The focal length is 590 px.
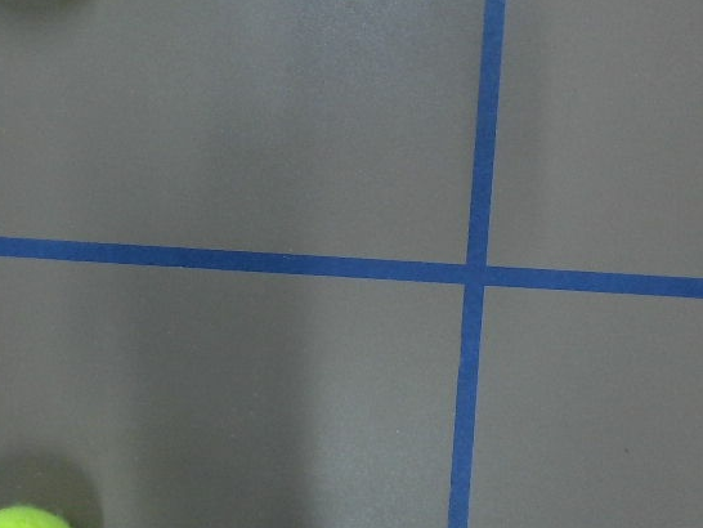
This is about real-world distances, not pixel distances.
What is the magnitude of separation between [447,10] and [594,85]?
0.08 m

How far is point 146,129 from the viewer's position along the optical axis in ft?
0.97

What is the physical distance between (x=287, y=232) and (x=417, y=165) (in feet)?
0.24

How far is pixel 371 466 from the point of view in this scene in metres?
0.31

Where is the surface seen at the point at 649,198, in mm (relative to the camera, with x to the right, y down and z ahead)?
(149, -33, 300)

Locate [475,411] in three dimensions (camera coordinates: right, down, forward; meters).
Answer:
(0.063, 0.075, 0.306)

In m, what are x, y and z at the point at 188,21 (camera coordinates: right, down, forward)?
(-0.082, -0.122, 0.294)

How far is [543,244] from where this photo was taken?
11.84 inches

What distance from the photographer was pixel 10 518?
0.890ft

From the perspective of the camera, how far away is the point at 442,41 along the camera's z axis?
29.5cm

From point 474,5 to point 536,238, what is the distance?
0.394ft

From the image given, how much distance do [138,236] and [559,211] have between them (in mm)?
213

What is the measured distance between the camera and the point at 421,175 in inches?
11.76

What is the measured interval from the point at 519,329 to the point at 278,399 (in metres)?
0.13

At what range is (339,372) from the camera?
1.000 ft

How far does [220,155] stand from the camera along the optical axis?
0.977ft

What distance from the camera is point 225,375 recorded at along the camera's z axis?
305 mm

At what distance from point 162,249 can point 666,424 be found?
0.27m
